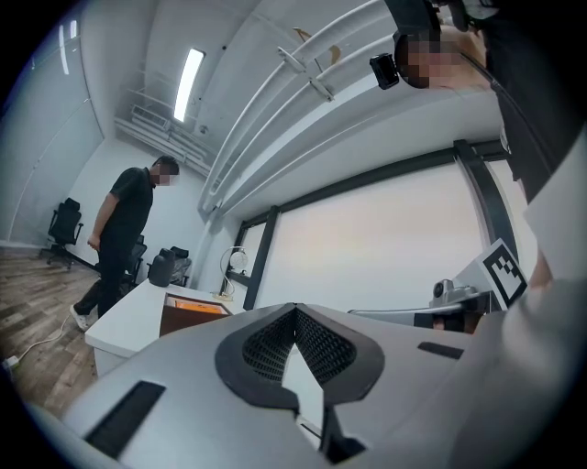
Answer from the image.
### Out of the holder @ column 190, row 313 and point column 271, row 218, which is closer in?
The holder @ column 190, row 313

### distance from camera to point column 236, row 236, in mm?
Around 2187 millimeters

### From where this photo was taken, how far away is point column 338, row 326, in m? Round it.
Around 0.07 meters

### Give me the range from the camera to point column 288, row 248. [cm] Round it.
Around 128 centimeters

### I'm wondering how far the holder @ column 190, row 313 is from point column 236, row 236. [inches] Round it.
Around 79 inches

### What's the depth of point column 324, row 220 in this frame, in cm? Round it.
Around 110 centimeters

